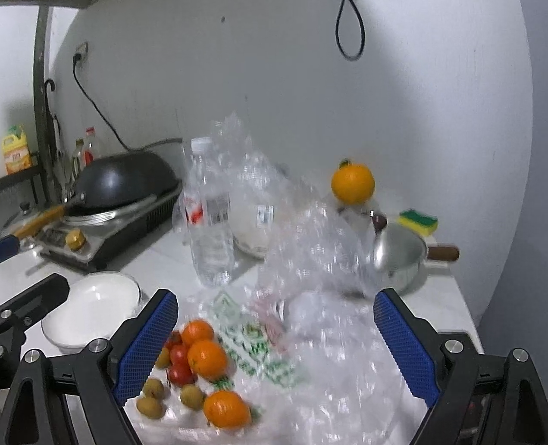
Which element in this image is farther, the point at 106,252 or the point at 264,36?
the point at 264,36

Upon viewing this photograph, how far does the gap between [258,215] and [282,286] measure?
0.589 ft

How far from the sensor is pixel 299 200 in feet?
1.47

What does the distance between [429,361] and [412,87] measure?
62.7 cm

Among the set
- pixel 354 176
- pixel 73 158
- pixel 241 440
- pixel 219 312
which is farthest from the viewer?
pixel 73 158

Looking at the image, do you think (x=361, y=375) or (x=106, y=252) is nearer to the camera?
(x=361, y=375)

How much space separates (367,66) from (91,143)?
2.817ft

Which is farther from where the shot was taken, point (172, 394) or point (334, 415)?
point (172, 394)

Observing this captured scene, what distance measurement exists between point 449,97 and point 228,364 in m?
0.69

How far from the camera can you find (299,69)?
0.56m

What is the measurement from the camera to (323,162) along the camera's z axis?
0.64 metres

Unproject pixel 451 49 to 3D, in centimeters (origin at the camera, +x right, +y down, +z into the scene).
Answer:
(42.2, -40.9, 42.4)

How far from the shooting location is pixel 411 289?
37.8 cm

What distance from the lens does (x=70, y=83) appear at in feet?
2.52

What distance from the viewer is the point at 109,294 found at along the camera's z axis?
0.37 m

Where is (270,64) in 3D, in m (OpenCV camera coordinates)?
(-0.009, -0.391, 0.577)

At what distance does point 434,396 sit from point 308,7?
719 mm

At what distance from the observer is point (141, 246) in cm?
54.2

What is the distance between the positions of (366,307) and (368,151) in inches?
17.40

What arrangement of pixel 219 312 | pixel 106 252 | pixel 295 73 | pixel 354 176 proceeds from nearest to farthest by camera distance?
1. pixel 219 312
2. pixel 106 252
3. pixel 354 176
4. pixel 295 73

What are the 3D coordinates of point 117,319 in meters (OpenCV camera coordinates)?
(-0.230, 0.145, 0.323)

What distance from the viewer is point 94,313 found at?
0.33m

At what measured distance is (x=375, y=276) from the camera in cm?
26.1
